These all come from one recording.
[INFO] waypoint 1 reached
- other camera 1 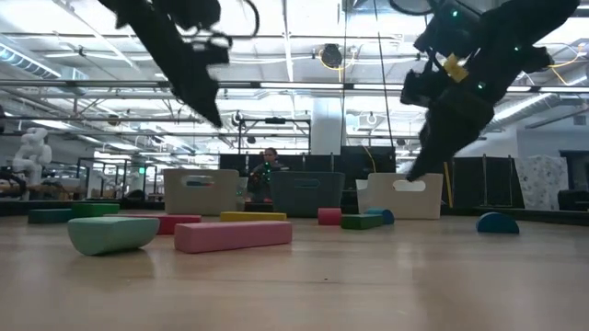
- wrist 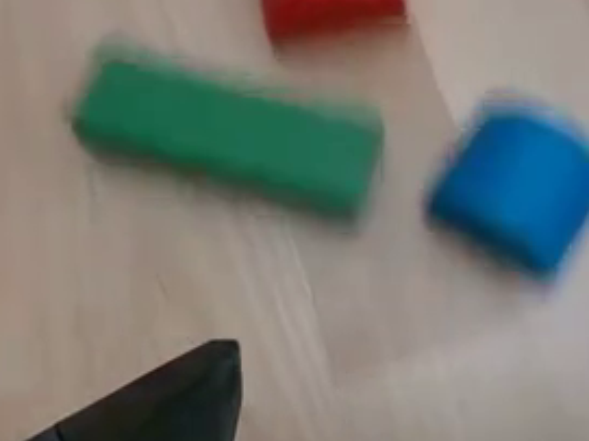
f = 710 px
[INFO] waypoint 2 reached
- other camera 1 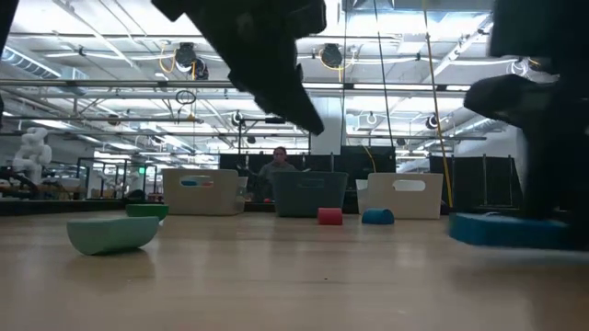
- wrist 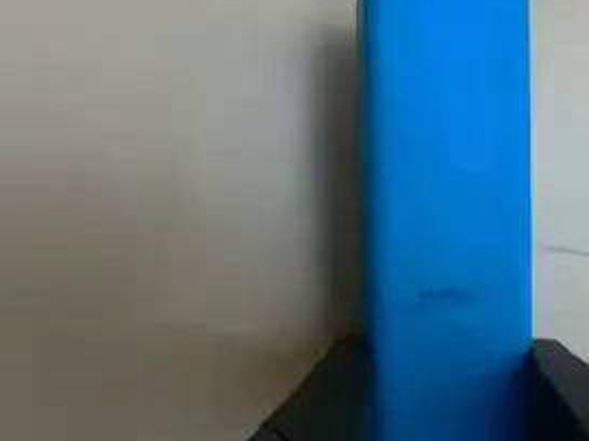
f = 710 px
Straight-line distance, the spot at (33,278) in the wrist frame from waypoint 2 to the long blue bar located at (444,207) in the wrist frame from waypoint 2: 6.1 cm.
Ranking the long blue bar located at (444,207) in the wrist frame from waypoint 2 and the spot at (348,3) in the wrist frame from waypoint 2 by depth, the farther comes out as the spot at (348,3) in the wrist frame from waypoint 2.
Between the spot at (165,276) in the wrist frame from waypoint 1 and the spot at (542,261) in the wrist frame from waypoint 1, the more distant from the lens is the spot at (165,276) in the wrist frame from waypoint 1.
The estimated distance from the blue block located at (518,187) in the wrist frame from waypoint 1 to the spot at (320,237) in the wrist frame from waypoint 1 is 5.0 cm.
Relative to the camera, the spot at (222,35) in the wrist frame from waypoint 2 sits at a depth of 11.5 cm.
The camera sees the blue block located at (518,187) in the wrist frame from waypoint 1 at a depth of 15.2 cm.
